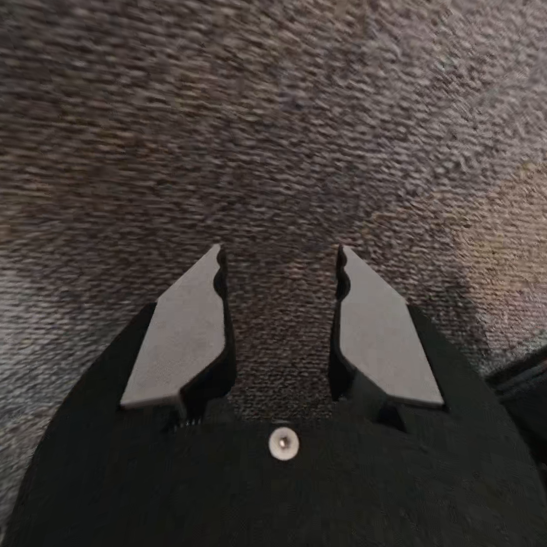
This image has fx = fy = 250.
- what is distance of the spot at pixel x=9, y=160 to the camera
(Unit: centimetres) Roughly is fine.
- Depth: 21 centimetres.
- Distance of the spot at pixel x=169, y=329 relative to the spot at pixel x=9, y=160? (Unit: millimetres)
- 249 millimetres
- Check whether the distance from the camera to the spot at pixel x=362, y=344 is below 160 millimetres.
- yes
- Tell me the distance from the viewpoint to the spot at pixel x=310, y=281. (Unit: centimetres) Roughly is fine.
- Around 27 centimetres.
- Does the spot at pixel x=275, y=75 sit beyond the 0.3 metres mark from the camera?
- no
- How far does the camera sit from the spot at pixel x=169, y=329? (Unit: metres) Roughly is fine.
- 0.08 metres.
